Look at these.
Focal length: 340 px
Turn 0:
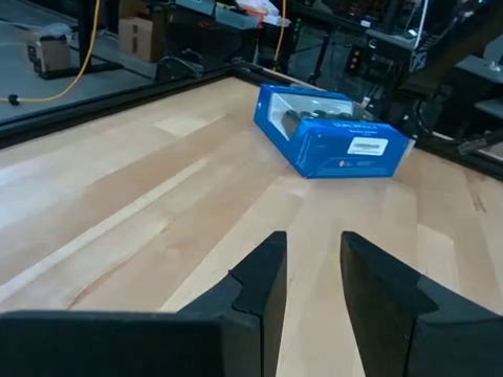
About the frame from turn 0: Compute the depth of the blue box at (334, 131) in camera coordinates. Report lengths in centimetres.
around 44.6 cm

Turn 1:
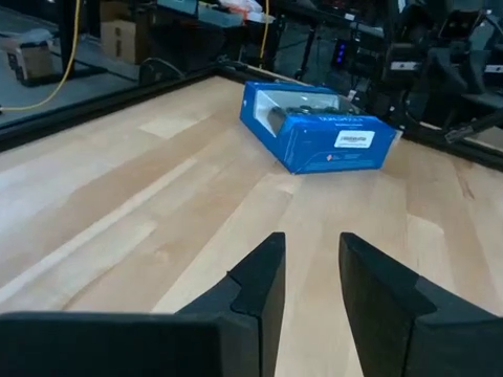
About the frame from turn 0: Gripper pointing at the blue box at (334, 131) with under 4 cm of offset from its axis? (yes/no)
no

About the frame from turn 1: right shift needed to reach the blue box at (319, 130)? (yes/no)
yes

